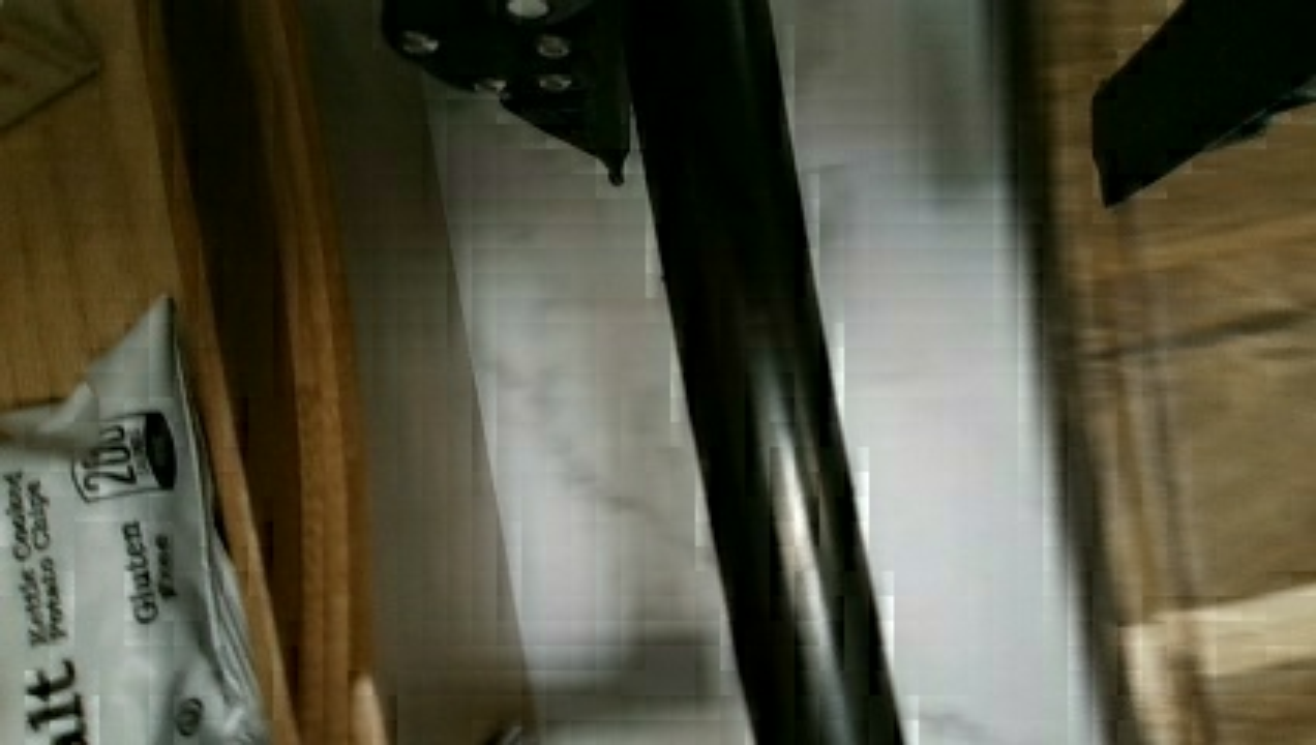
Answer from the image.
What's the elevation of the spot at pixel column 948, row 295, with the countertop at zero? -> Relative to the countertop, the height of the spot at pixel column 948, row 295 is 0 millimetres.
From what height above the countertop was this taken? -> The camera is 215 millimetres above the countertop.
